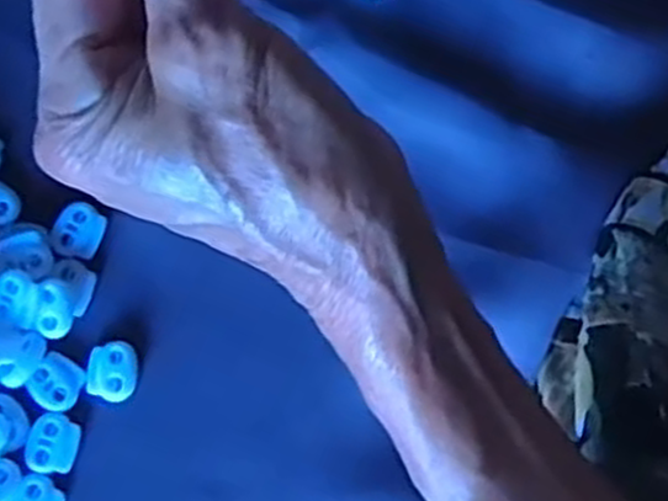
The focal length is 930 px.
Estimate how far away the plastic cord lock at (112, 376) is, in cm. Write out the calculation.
Edge pixels: (112, 341), (112, 403)
True size ≈ 2.4 cm
Size in the image = 403 − 341 = 62 px
Depth = focal length × true size ÷ size in the image = 930 × 2.4 ÷ 62 = 36.0 cm
